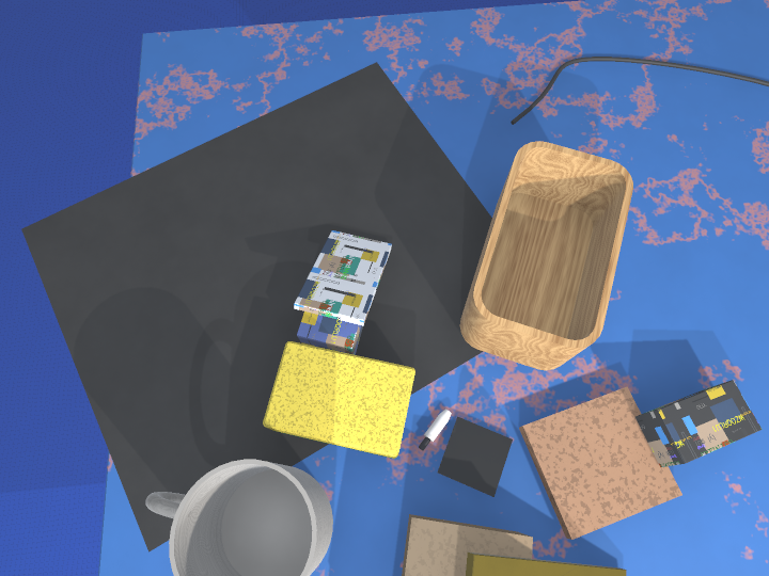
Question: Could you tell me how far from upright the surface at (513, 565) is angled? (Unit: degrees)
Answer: 58 degrees

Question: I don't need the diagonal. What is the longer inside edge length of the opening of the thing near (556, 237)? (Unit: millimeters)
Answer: 159 mm

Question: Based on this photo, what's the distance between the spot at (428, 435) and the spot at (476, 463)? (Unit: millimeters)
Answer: 45 mm

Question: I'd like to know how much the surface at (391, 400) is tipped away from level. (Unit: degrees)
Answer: 0 degrees

